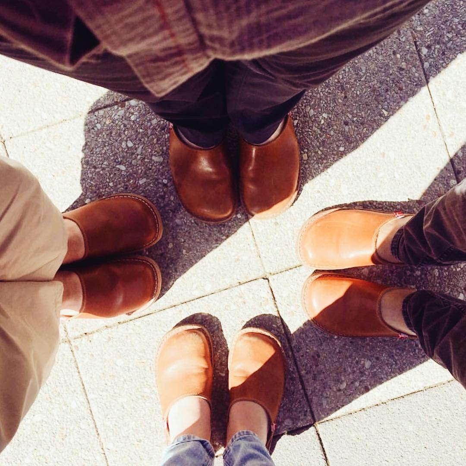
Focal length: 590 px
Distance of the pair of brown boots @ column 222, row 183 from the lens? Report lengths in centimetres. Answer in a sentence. From where the picture was taken, the pair of brown boots @ column 222, row 183 is about 103.1 cm away.
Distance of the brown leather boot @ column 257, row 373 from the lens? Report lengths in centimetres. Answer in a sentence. From where the picture was taken, the brown leather boot @ column 257, row 373 is about 104.3 cm away.
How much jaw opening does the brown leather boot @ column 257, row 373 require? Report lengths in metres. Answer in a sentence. The estimated width of the brown leather boot @ column 257, row 373 is 0.103 m.
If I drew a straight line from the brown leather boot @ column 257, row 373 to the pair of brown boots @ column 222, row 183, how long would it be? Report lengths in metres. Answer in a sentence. The real-world distance between the brown leather boot @ column 257, row 373 and the pair of brown boots @ column 222, row 183 is approximately 0.343 m.
